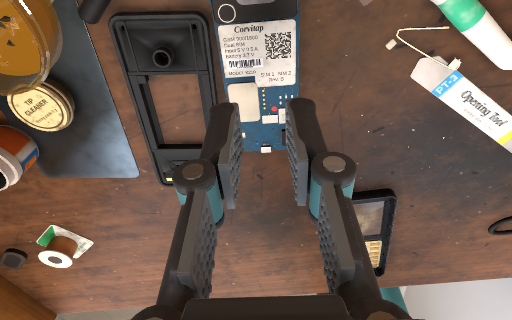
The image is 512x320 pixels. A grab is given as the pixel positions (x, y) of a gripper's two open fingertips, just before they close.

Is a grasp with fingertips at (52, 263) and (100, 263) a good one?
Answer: No

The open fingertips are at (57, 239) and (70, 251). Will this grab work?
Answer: No

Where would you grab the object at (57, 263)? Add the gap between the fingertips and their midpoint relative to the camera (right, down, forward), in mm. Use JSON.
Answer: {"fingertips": [[38, 245], [89, 245]], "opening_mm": 48, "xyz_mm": [-178, 79, 283]}

